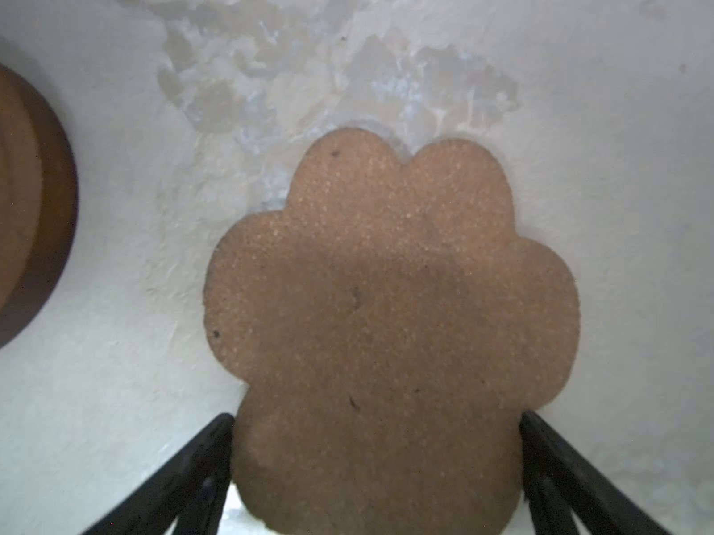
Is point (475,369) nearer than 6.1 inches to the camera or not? yes
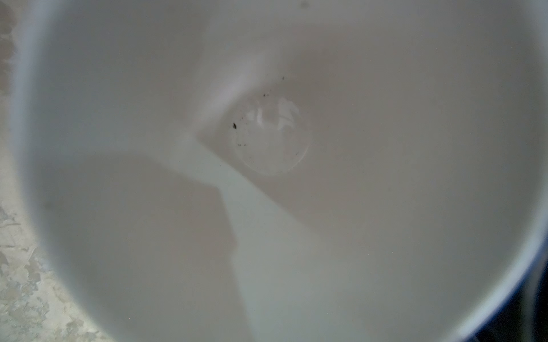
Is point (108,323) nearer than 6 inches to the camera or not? yes
